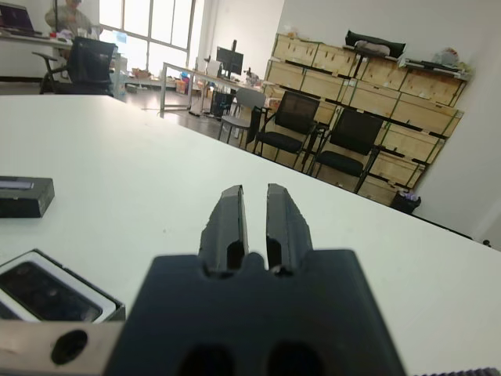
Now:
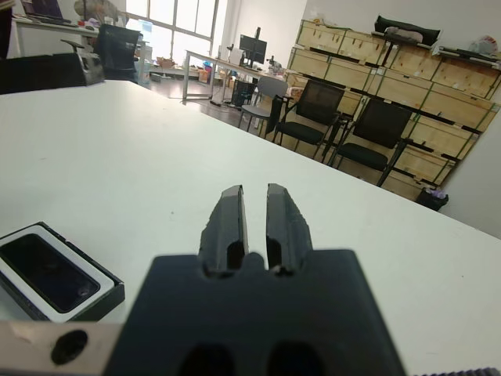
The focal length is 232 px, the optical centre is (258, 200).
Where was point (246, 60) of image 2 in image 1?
[223, 72]
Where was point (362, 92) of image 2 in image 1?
[336, 102]
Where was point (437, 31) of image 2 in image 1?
[403, 44]
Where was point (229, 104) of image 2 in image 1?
[208, 114]
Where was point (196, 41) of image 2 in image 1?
[173, 53]
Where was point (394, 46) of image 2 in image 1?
[364, 59]
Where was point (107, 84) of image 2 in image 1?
[83, 99]
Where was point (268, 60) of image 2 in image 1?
[246, 72]
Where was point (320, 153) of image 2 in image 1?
[300, 161]
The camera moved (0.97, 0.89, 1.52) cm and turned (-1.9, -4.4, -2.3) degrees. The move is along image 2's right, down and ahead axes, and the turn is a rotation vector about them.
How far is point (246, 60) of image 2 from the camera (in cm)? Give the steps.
Match in image 1: (223, 72)
Lens distortion: small
Without the rotation = (223, 72) rotated by (1.9, 4.4, 2.3) degrees = (246, 62)
Disparity in y = 62 - 60 = 2 px, too small to triangulate
Depth by eye ~ 355.3 cm
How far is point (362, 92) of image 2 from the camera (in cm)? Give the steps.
Match in image 1: (336, 102)
Lens distortion: small
Without the rotation = (336, 102) rotated by (1.9, 4.4, 2.3) degrees = (362, 93)
Disparity in y = 93 - 92 = 1 px, too small to triangulate
Depth by eye ~ 254.6 cm
